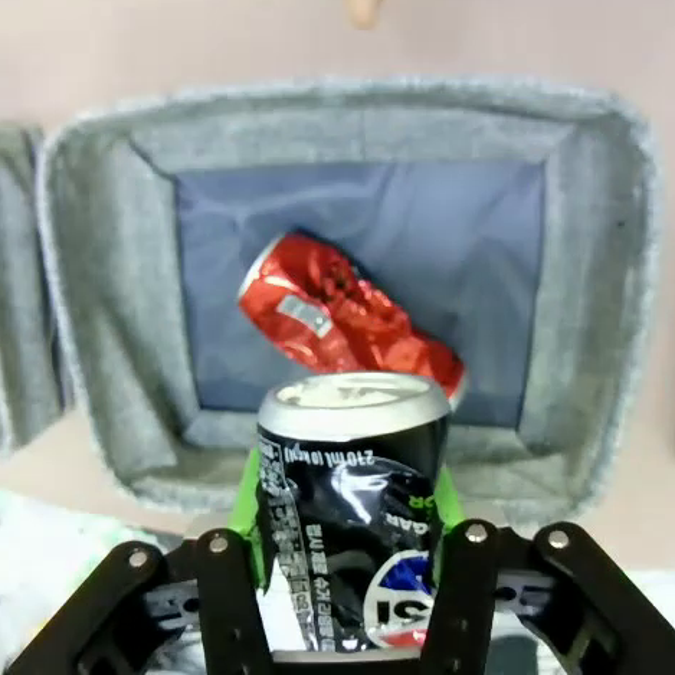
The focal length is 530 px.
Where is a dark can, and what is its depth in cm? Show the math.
Pixel: (350, 441)
Edge pixels: (259, 511), (435, 511)
Size in the image = 435 - 259 = 176 px
True size ≈ 4.1 cm
Distance = focal length * true size / size in the image = 530 * 4.1 / 176 = 12.3 cm
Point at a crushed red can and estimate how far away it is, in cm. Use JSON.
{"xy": [334, 323], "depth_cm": 26.5}
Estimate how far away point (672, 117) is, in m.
0.233
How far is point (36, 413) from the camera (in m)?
0.332
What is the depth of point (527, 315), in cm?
28.5
